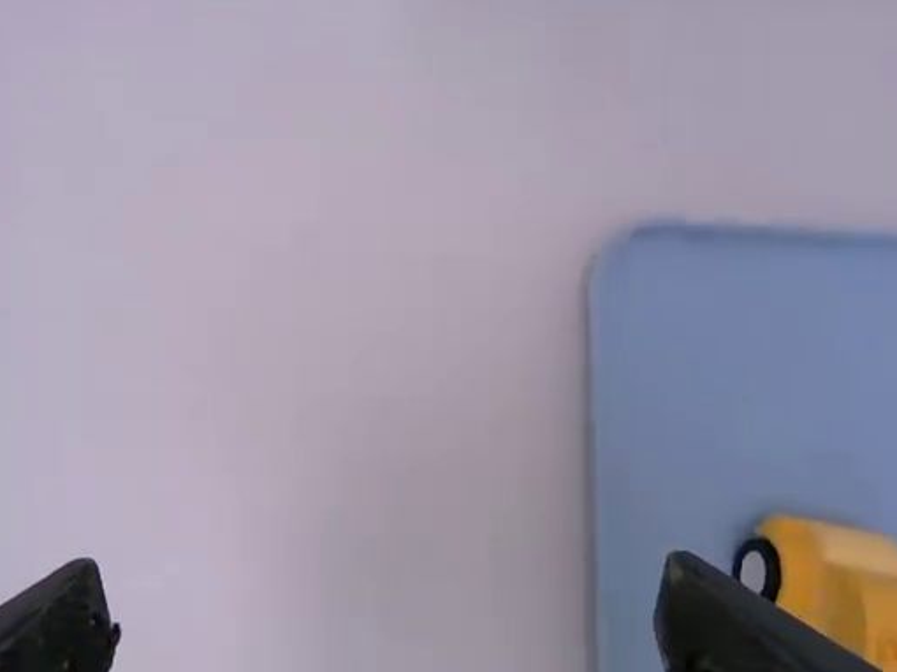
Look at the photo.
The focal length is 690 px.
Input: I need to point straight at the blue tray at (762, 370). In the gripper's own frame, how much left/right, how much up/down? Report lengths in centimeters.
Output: right 17.1, down 7.3
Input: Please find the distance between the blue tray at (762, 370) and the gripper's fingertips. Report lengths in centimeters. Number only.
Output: 27.6
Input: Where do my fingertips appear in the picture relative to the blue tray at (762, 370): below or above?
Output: below
